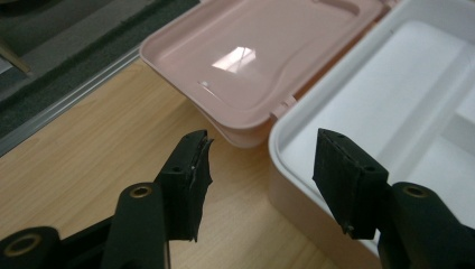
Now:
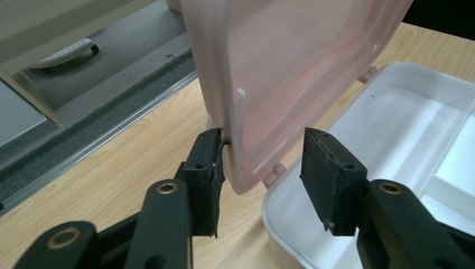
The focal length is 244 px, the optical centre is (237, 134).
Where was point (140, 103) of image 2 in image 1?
[120, 51]
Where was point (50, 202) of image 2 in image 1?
[35, 157]
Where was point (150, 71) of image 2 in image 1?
[129, 14]
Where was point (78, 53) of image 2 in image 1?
out of view
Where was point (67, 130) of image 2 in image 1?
[39, 80]
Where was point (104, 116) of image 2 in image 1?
[80, 64]
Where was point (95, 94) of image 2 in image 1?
[67, 39]
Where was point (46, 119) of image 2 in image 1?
[11, 66]
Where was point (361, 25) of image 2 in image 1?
out of view
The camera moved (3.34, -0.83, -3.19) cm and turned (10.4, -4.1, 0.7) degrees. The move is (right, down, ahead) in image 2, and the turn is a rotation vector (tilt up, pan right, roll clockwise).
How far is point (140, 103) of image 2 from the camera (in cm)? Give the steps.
Match in image 1: (120, 51)
Lens distortion: small
Without the rotation = (120, 51) rotated by (-10.4, 4.1, -0.7) degrees = (144, 101)
Shift in x = 144 − 140 = 4 px, too small to triangulate
Depth by eye ≈ 127.7 cm
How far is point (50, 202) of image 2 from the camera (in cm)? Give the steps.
Match in image 1: (35, 157)
Lens distortion: small
Without the rotation = (35, 157) rotated by (-10.4, 4.1, -0.7) degrees = (57, 203)
Shift in x = 57 − 50 = 7 px, too small to triangulate
Depth by eye ≈ 33.8 cm
